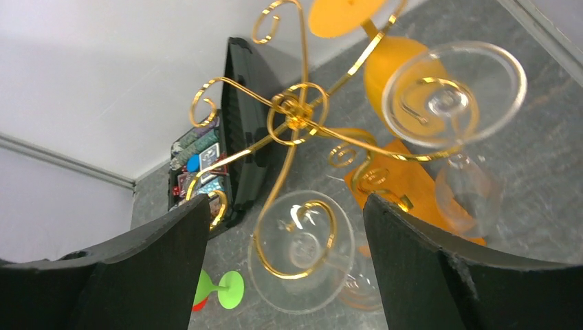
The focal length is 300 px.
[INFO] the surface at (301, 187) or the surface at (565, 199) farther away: surface at (301, 187)
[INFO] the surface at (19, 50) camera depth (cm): 62.9
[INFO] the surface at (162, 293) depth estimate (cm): 9.3
